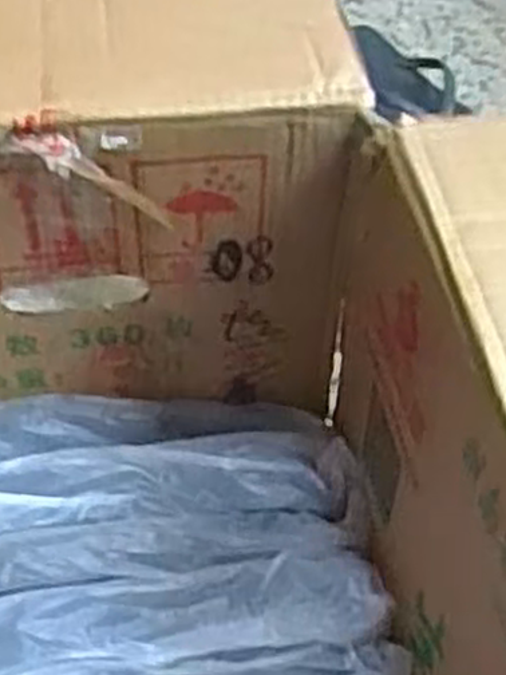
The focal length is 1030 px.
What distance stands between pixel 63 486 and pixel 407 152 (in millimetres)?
262

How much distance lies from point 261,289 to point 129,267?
7.4cm

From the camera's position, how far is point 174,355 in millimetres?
591

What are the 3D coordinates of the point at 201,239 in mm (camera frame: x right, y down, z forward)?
(-26, -48, 526)

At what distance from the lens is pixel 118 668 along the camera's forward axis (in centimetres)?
50.3

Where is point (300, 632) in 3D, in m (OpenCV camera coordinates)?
(0.025, 0.154, 0.521)

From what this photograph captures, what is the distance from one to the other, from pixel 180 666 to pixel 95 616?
0.05m

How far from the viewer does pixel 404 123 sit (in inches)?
18.65

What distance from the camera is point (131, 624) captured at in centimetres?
52.6

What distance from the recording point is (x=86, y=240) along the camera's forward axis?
51.7 cm

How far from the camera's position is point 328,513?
59.3cm

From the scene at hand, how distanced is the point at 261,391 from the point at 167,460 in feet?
0.24

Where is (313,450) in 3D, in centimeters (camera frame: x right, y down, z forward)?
(3.6, 6.8, 60.8)

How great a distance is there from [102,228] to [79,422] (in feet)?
0.44

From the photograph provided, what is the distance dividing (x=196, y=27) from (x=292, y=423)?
9.06 inches

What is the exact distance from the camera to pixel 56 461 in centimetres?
57.8

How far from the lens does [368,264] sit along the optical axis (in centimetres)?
56.5

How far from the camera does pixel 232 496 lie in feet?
1.94
